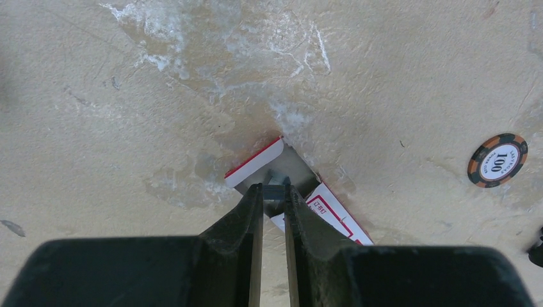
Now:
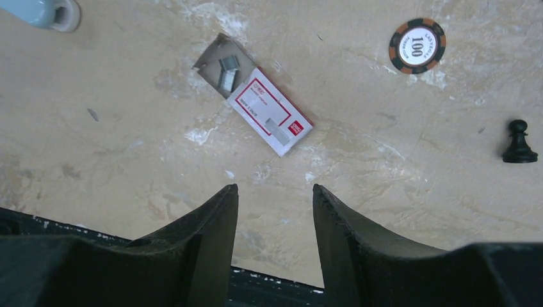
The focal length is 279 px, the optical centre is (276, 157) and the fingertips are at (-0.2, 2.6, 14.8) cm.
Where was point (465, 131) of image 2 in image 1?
[506, 234]
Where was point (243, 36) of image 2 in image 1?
[303, 134]
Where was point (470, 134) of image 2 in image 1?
[509, 236]
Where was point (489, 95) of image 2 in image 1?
[536, 205]
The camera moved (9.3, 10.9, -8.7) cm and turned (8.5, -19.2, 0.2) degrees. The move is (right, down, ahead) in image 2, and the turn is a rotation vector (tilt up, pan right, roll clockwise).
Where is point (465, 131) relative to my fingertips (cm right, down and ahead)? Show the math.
In image 1: (506, 234)
Lens distortion: small
Corrected for the turn = (506, 234) rotated by (-8.5, 19.2, -0.2) degrees = (769, 333)
Parallax in x = 769 - 465 = 304 px
Pixels from centre = 769 - 276 = 493 px
Depth = (focal length × move right - pixels from centre × move ahead) / parallax = (279 × 9.3 - 493 × (-8.7)) / 304 = (2594.7 - (-4289.1)) / 304 = 6883.8 / 304 = 22.6 cm
Right of the camera ≈ 15.5 cm
Down from the camera ≈ -2.1 cm
Offset = (right, down, depth) - fingertips = (15.5, -2.1, 22.6) - (-0.2, 2.6, 14.8) = (15.7, -4.7, 7.8) cm
Between the fingers? no
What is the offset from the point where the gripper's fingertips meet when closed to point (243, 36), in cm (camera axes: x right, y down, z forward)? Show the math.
In image 1: (303, 134)
Lens distortion: small
Corrected for the turn = (303, 134) rotated by (-8.5, 19.2, -0.2) degrees = (405, 175)
Parallax in x = 405 - 243 = 162 px
Pixels from centre = 405 - 276 = 129 px
Depth = (focal length × move right - pixels from centre × move ahead) / parallax = (279 × 9.3 - 129 × (-8.7)) / 162 = (2594.7 - (-1122.3)) / 162 = 3717 / 162 = 22.9 cm
Right of the camera = (x - centre x) × depth / focal length = (243 - 276) × 22.9 / 279 = -2.7 cm
Down from the camera = (y - centre y) × depth / focal length = (36 - 157) × 22.9 / 279 = -9.9 cm
Offset = (right, down, depth) - fingertips = (-2.7, -9.9, 22.9) - (-0.2, 2.6, 14.8) = (-2.5, -12.5, 8.1) cm
Between the fingers? no
